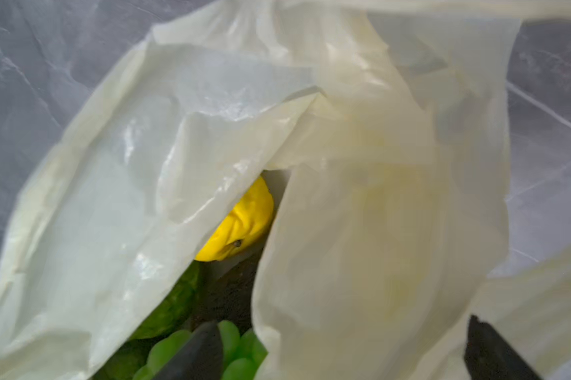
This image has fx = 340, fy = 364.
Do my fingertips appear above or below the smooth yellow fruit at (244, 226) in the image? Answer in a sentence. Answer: In the image, the fingertips are below the smooth yellow fruit at (244, 226).
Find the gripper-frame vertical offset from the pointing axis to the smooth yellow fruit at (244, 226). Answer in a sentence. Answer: Go 53 mm down.
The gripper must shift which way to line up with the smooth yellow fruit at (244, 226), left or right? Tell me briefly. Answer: Left.
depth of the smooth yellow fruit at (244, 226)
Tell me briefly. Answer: Approximately 222 mm.
